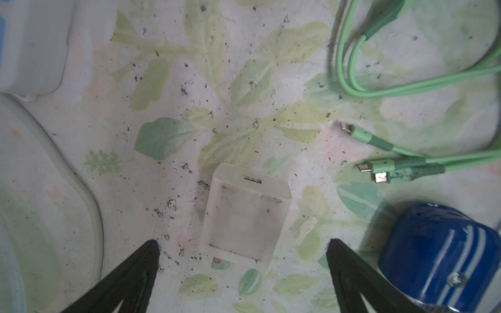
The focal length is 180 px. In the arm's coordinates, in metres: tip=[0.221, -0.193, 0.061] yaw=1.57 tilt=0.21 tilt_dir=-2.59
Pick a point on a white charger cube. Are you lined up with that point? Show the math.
White charger cube: pixel (249, 200)
Spot straight below the gripper: (249, 223)
Gap right in the picture: about 0.000 m
Gap up in the picture: about 0.016 m
Picture right, in the arm's axes = (cos(yaw), sin(yaw)) = (cos(1.57), sin(1.57)) = (0.001, 1.000)
Picture up, in the arm's axes = (-sin(yaw), cos(yaw)) = (-1.000, 0.001)
Move = gap right * picture right + gap up * picture up = 0.000 * (0.001, 1.000) + 0.016 * (-1.000, 0.001) = (-0.016, 0.000) m
Target = tip + move = (0.221, -0.193) + (-0.016, 0.000) = (0.205, -0.193) m
Distance to move = sqrt((-0.016)^2 + 0.000^2) = 0.016 m
Lined up (within 0.02 m)? 0.016 < 0.02, so yes
